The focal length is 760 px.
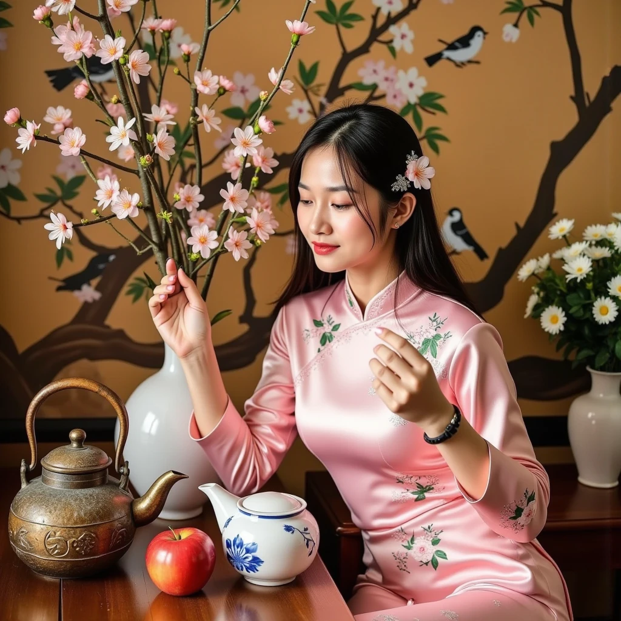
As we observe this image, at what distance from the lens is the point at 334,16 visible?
79.7 inches

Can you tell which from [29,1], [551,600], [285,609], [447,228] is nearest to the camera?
[285,609]

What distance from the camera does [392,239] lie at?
1.69 meters

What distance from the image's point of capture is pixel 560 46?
2.16m

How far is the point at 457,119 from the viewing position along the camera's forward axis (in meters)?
2.13

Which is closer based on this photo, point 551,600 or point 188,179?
point 551,600

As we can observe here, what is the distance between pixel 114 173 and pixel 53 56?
0.31m

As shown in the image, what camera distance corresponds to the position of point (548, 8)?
2143 millimetres

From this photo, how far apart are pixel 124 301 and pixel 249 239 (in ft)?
1.59

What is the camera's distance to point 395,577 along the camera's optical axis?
1.65m

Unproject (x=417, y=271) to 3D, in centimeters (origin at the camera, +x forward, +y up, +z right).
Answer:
(168, 9, 24)

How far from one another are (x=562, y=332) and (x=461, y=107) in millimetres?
686

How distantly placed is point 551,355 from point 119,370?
1.25 m

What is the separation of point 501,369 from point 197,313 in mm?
640

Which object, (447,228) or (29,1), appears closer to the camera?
(29,1)

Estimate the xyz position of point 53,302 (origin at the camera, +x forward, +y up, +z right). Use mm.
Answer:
(1940, 19, -655)

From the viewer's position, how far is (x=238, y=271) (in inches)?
81.0

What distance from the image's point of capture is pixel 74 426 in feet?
6.44

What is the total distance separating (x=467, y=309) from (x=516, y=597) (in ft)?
1.92

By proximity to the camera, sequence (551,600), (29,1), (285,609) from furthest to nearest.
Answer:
(29,1)
(551,600)
(285,609)

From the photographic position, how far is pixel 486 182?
2178 mm

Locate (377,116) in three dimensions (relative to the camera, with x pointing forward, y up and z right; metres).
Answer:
(1.59, 0.41, 0.14)
